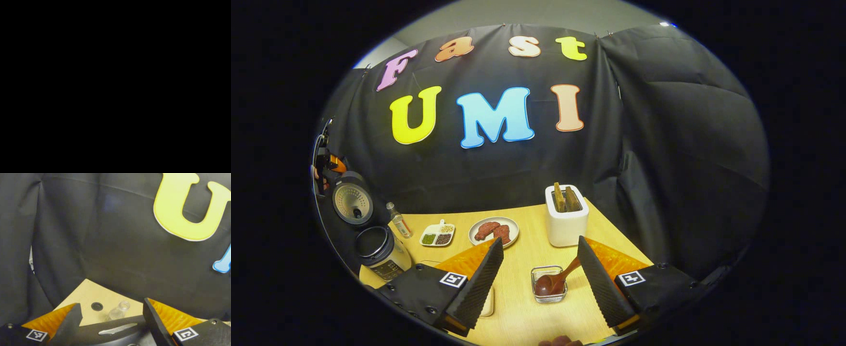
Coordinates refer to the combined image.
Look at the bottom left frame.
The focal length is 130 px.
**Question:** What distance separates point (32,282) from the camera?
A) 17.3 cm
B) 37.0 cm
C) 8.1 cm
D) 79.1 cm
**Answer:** D

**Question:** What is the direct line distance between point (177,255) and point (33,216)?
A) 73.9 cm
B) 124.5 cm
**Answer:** A

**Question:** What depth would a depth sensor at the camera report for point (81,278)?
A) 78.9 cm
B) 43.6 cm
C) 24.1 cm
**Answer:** A

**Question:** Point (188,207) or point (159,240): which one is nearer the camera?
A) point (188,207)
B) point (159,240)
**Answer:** A

